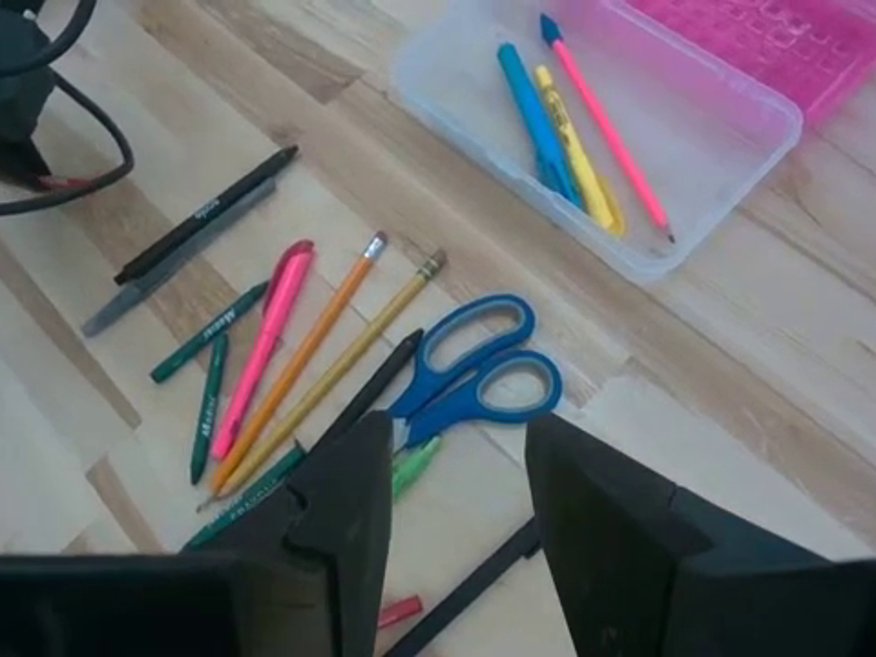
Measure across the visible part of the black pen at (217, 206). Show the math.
Actual size ≈ 14.6 cm
Opposite edges: (117, 283), (297, 146)
Size in pixels = √((297 - 117)² + (283 - 146)²) = 226 px
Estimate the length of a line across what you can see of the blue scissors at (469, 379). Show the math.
Actual size ≈ 6.2 cm
Opposite edges: (454, 311), (478, 418)
Size in pixels = √((478 - 454)² + (418 - 311)²) = 110 px
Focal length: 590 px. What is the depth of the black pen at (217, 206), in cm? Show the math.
Distance = focal length × actual size / size in pixels = 590 × 14.6 / 226 = 38.1 cm
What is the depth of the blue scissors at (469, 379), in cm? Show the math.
Distance = focal length × actual size / size in pixels = 590 × 6.2 / 110 = 33.3 cm
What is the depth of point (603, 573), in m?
0.074
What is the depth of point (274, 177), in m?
0.393
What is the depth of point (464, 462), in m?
0.315
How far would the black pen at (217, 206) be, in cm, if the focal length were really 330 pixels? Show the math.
Distance = focal length × actual size / size in pixels = 330 × 14.6 / 226 = 21.3 cm
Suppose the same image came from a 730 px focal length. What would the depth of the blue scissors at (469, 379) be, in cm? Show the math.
Distance = focal length × actual size / size in pixels = 730 × 6.2 / 110 = 41.1 cm
